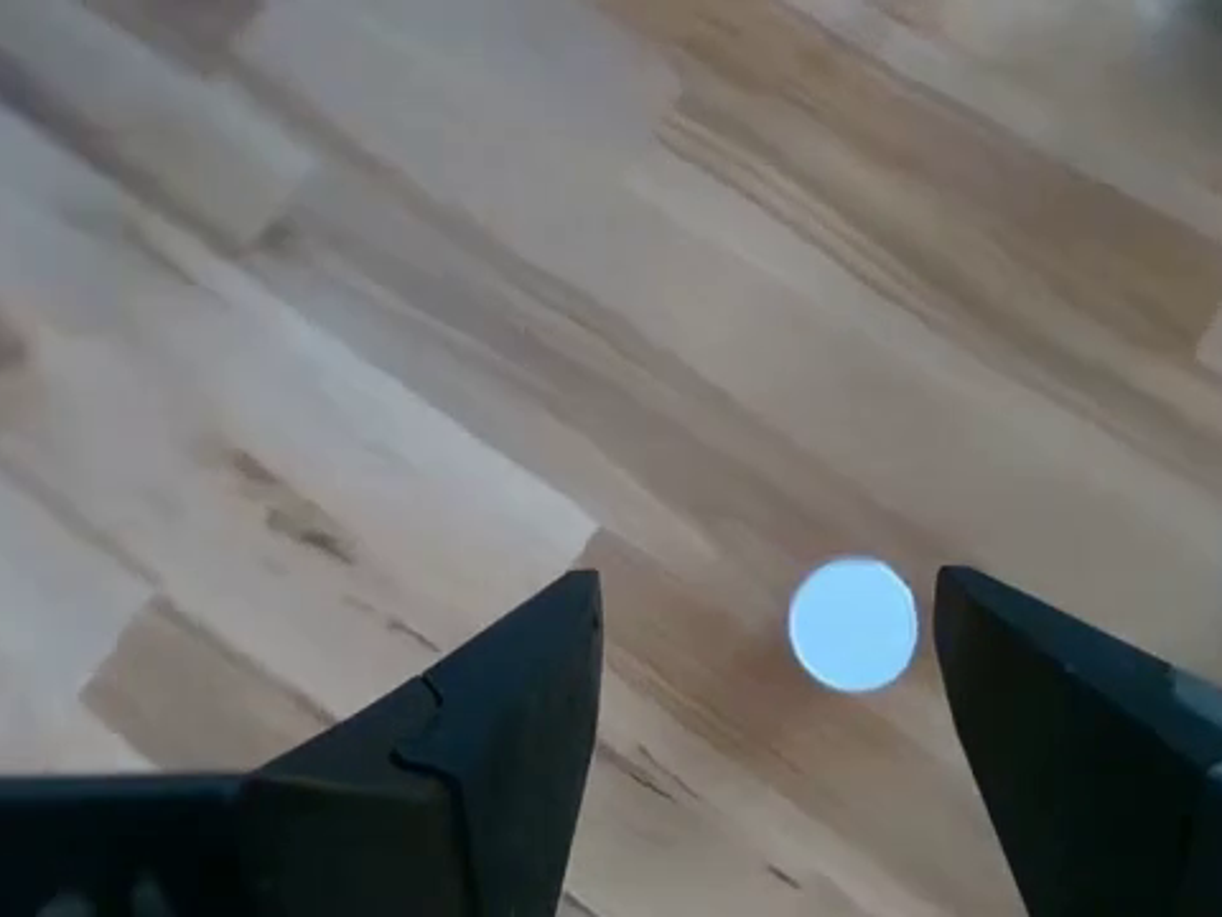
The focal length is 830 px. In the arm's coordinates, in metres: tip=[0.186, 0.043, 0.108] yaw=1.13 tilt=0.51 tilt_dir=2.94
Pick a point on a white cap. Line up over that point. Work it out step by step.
White cap: pixel (854, 620)
Going straight down, the gripper lands at: (800, 588)
Gap right in the picture ~ 0.012 m
Gap up in the picture ~ -0.006 m
Picture right, in the arm's axes = (cos(yaw), sin(yaw)) = (cos(1.13), sin(1.13)) = (0.427, 0.904)
Picture up, in the arm's axes = (-sin(yaw), cos(yaw)) = (-0.904, 0.427)
Move = gap right * picture right + gap up * picture up = 0.012 * (0.427, 0.904) + (-0.006) * (-0.904, 0.427) = (0.011, 0.008) m
Goal = tip + move = (0.186, 0.043) + (0.011, 0.008) = (0.197, 0.051) m
Length of the move = sqrt(0.011**2 + 0.008**2) = 0.014 m
Lined up before the move (within 0.02 m)? 0.014 < 0.02, so yes
